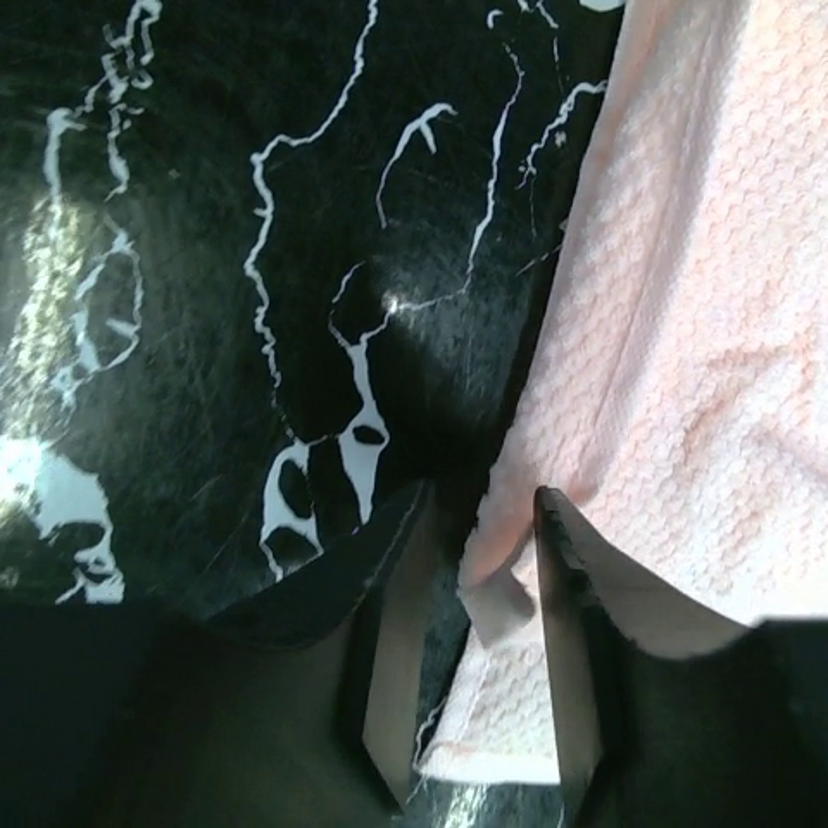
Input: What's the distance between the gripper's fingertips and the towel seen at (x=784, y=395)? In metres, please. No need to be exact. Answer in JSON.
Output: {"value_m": 0.09}
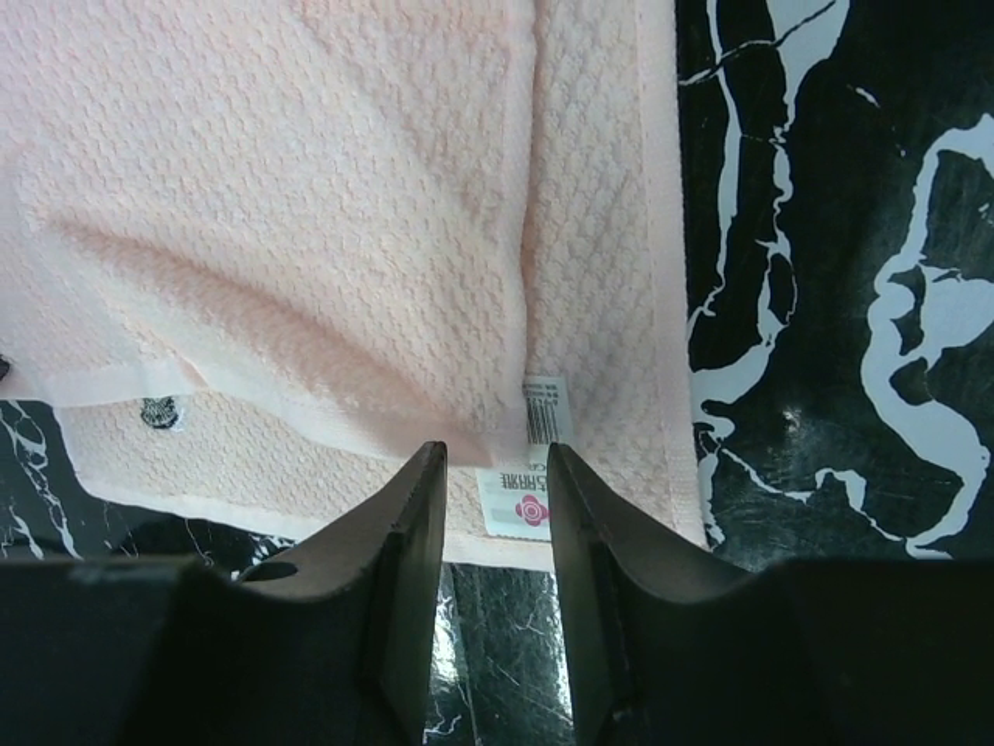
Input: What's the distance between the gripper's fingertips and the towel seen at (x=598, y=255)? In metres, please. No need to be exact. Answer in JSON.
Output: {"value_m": 0.05}
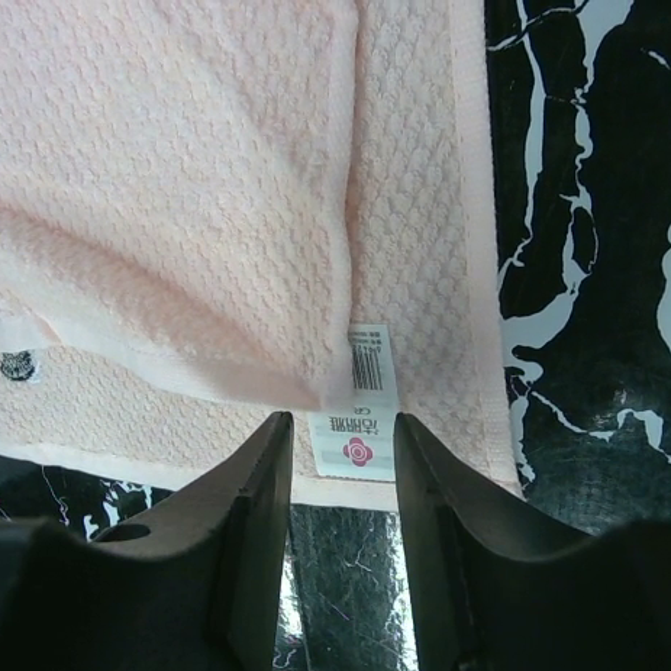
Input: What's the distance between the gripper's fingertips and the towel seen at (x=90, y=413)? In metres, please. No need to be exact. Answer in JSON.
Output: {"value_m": 0.12}
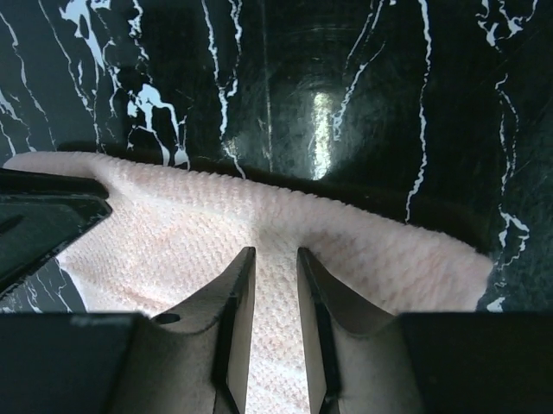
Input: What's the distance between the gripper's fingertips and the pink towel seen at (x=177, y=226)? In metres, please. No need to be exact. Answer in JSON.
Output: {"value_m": 0.05}
